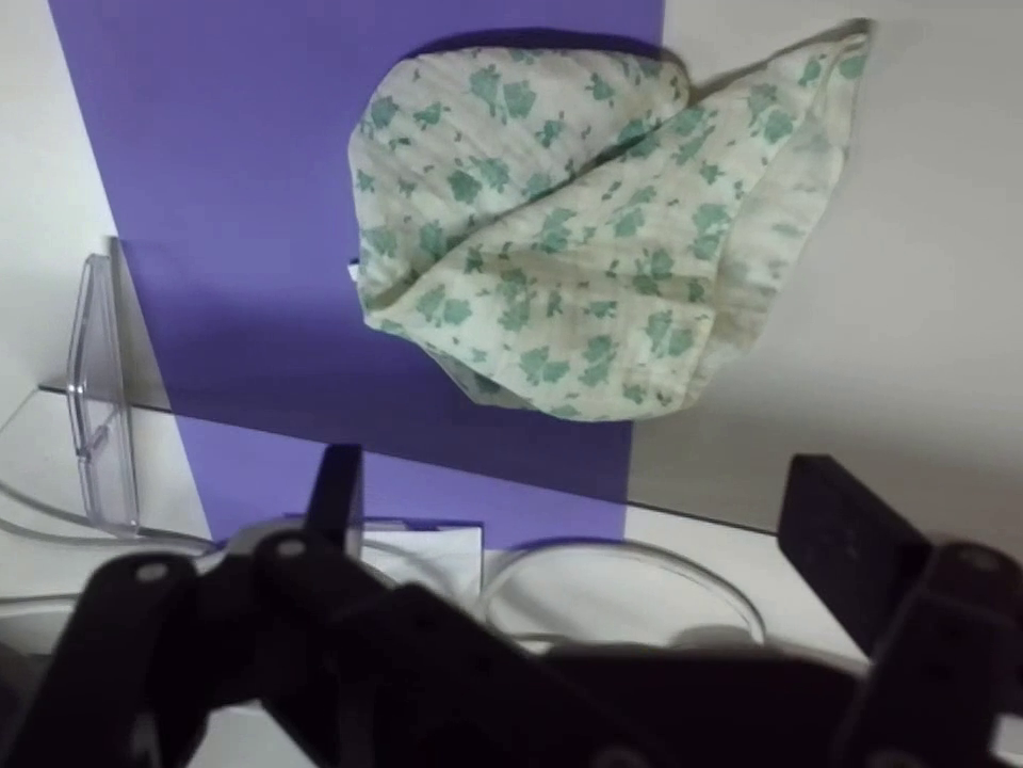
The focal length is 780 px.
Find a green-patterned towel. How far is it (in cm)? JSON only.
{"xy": [589, 211], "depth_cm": 32.7}
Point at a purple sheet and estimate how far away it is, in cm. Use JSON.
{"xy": [225, 83], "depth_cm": 34.6}
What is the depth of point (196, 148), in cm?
36.4
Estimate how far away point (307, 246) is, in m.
0.386
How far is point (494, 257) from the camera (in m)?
0.325
